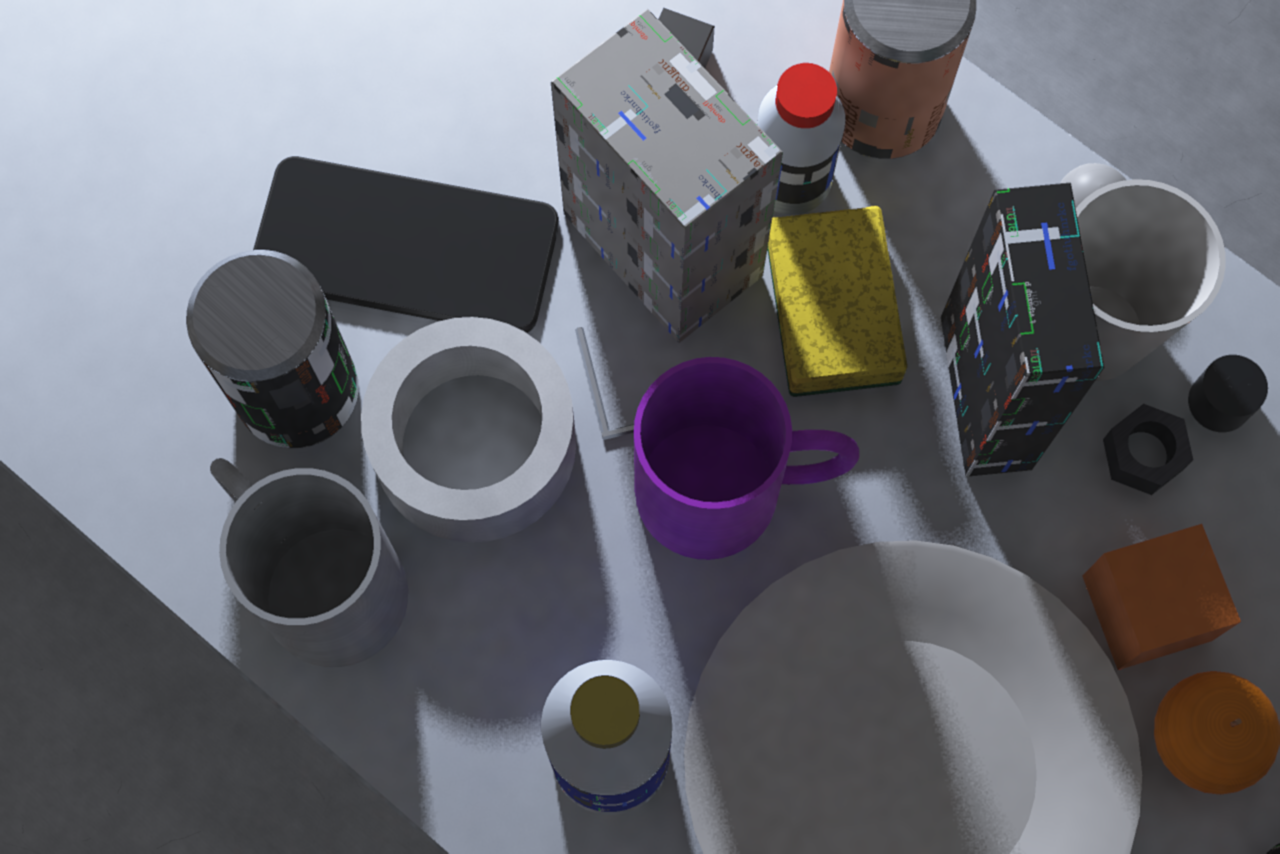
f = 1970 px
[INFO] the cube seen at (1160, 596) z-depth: 0.960 m.
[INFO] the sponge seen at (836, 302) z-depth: 1.031 m.
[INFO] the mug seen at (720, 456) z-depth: 1.030 m.
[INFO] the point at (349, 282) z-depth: 1.054 m.
